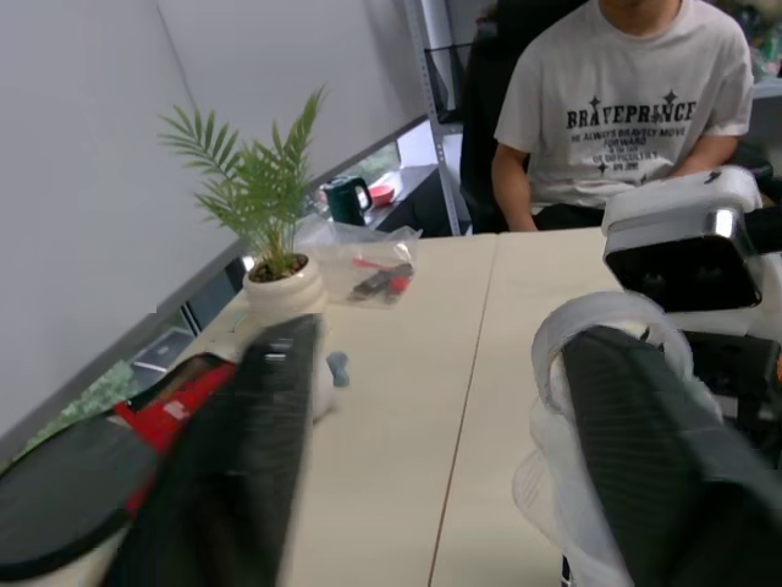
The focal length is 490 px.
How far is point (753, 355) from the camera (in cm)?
16.6
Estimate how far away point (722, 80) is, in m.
0.970
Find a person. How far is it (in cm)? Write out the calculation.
Pixel: (622, 109)
Edges: (501, 115), (749, 115)
Size in the image = 749 - 501 = 248 px
Physical size: about 51.7 cm
Distance = focal length * physical size / size in the image = 490 * 51.7 / 248 = 102.1 cm
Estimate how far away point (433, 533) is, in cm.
34.2
